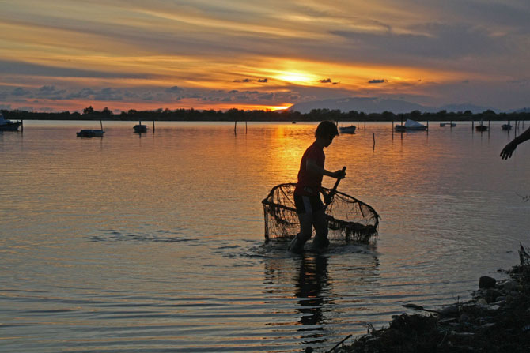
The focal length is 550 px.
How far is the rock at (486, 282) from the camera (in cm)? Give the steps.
Endpoints: (478, 282), (496, 282)
Actual span ≈ 25.0 cm
Apparent span = 496 - 478 = 18 px
Distance from the camera = focal length × actual span / apparent span = 550 × 25.0 / 18 = 763.9 cm
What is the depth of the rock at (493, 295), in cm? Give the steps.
Endpoints: (484, 295), (503, 295)
Actual span ≈ 23.0 cm
Apparent span = 503 - 484 = 19 px
Distance from the camera = focal length × actual span / apparent span = 550 × 23.0 / 19 = 665.8 cm
